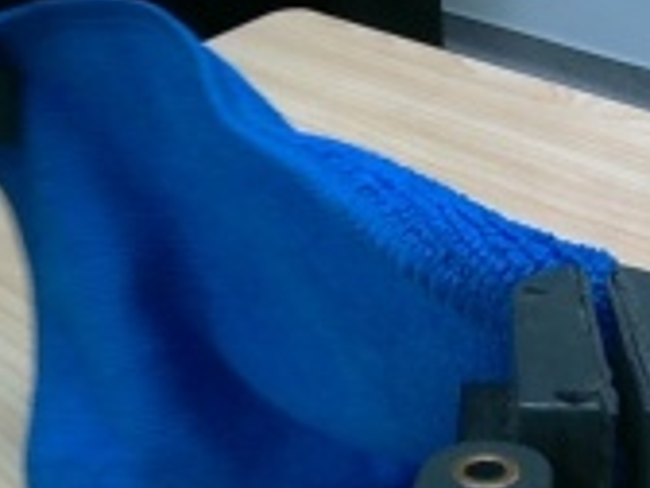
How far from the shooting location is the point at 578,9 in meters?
1.705

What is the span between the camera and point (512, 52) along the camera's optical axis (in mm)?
1893

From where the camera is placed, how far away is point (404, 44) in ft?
2.153

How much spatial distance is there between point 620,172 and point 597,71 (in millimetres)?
1375

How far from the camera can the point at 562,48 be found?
5.841 feet

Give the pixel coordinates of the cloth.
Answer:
[206, 342]

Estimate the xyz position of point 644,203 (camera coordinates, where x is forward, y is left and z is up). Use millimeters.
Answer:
(441, -175, 23)

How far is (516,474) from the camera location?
67 millimetres

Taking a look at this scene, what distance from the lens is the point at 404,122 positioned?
1.832 feet

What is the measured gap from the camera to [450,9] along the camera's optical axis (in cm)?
198.1

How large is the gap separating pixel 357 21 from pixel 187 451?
59.50 inches

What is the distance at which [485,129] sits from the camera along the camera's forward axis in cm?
53.3

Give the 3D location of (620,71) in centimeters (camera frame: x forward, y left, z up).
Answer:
(169.4, -61.8, 36.6)
